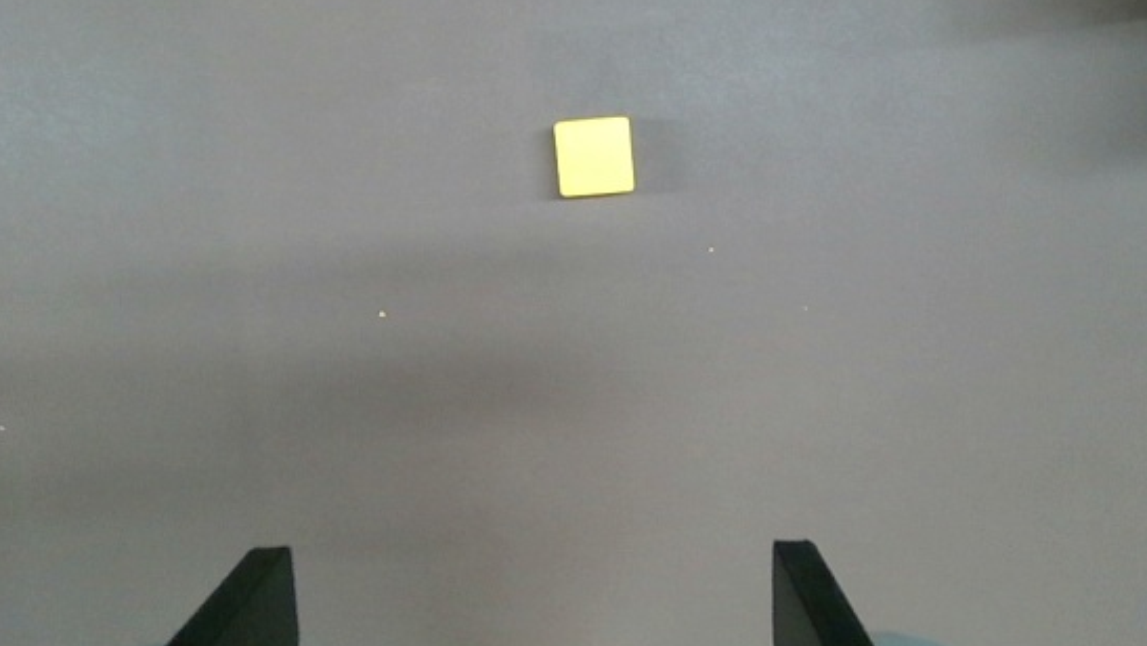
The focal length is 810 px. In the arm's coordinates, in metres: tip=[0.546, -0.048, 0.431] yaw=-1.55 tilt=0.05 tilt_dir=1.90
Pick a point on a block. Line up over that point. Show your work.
Block: pixel (594, 149)
Spot straight below the gripper: (595, 268)
Error right in the image ≈ 0.001 m
Error up in the image ≈ 0.084 m
Image right, in the arm's axes = (cos(yaw), sin(yaw)) = (cos(-1.55), sin(-1.55)) = (0.021, -1.000)
Image up, in the arm's axes = (-sin(yaw), cos(yaw)) = (1.000, 0.021)
Move = error right × image right + error up × image up = 0.001 × (0.021, -1.000) + 0.084 × (1.000, 0.021) = (0.084, 0.001) m
Target = tip + move = (0.546, -0.048) + (0.084, 0.001) = (0.630, -0.047) m
Distance to move = √(0.084² + 0.001²) = 0.084 m
Lined up before the move (within 0.02 m)? 0.084 ≥ 0.02, so no
